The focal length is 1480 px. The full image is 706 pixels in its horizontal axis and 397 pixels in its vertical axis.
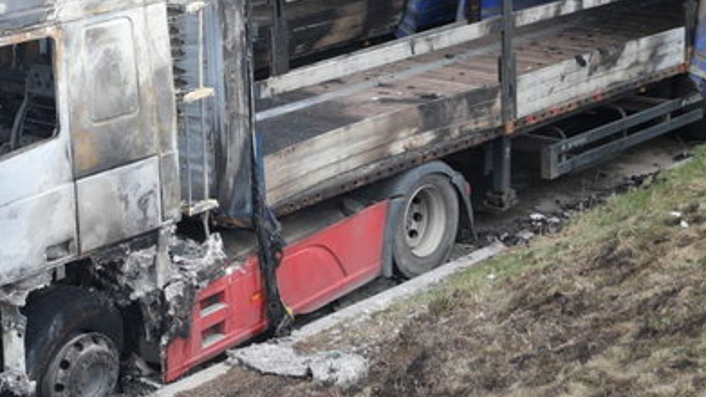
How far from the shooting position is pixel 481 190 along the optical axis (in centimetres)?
1180

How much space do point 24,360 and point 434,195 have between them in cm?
384

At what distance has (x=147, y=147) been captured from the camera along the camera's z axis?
822 cm

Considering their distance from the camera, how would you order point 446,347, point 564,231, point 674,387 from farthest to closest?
point 564,231, point 446,347, point 674,387

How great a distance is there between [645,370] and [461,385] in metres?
0.98

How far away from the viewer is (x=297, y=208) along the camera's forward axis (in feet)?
30.6

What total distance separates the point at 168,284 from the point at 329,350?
119 centimetres

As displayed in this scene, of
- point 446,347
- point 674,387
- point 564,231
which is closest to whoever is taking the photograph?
point 674,387

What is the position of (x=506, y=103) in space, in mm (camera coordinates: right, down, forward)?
(1115, -699, 11031)

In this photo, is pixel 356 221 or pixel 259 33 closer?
pixel 356 221

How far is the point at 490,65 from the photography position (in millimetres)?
12341

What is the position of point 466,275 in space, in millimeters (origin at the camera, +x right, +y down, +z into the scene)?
(779, 528, 10496)

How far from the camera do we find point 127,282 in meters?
8.37

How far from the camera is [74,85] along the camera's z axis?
7776 mm

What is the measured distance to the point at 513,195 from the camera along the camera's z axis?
11.6 metres

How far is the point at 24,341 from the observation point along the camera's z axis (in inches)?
312

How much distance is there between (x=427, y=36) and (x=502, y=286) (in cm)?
200

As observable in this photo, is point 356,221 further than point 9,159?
Yes

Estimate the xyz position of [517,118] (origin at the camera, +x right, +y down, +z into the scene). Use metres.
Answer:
(1.21, -0.60, 11.20)

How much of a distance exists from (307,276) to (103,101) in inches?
89.3

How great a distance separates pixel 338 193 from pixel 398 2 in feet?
13.1

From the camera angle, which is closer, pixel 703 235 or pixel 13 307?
pixel 13 307

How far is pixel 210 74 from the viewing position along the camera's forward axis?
850 centimetres
